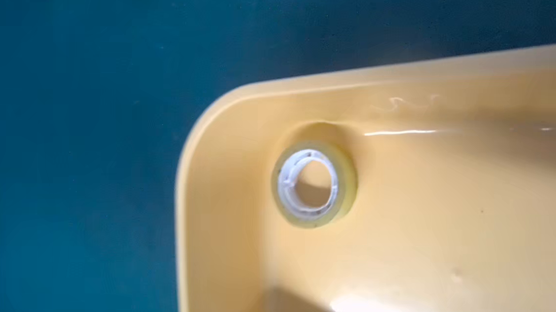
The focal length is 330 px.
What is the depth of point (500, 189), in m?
0.14
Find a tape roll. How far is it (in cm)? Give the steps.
Location: (310, 152)
Opposite edges: (273, 193), (355, 173)
Span in the image = √((355 - 273)² + (193 - 173)²) = 84 px
Physical span ≈ 4.3 cm
Distance from the camera = focal length · physical span / span in the image = 330 · 4.3 / 84 = 16.9 cm
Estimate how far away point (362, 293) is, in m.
0.18
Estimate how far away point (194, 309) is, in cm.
15.9
